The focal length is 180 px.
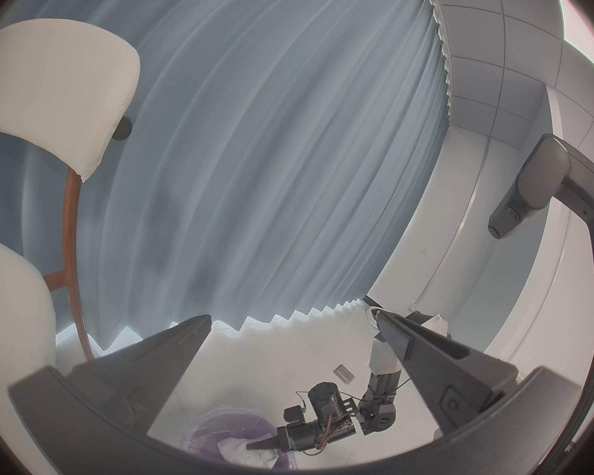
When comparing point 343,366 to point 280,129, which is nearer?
point 280,129

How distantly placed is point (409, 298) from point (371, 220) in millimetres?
1293

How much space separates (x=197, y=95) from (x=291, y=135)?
0.27 meters

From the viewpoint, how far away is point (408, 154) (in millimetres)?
1033

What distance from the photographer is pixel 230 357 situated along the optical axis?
68.2cm

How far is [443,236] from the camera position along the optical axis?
1.58 metres

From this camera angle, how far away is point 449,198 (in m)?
1.55

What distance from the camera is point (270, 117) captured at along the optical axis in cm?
42.9

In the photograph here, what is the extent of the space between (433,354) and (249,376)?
33.12 inches

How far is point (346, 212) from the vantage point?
2.876ft

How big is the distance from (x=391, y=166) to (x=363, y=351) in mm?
1264

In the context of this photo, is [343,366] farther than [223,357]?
Yes

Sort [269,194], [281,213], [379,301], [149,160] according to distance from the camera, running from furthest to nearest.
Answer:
[379,301] > [281,213] > [269,194] > [149,160]

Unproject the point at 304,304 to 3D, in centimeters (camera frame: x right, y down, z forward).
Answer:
(5.1, 43.0, 111.6)

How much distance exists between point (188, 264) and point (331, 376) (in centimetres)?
89.3

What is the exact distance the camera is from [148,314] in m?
0.41

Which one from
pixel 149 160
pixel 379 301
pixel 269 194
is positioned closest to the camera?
pixel 149 160

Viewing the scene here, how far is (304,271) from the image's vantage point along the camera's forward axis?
90.7 centimetres

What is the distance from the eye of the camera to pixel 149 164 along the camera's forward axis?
29.5cm

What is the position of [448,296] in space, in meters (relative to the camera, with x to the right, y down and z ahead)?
(1.589, 0.638, 1.491)

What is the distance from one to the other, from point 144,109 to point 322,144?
532 mm

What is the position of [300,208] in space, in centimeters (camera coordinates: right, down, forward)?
(1.2, -10.6, 65.3)
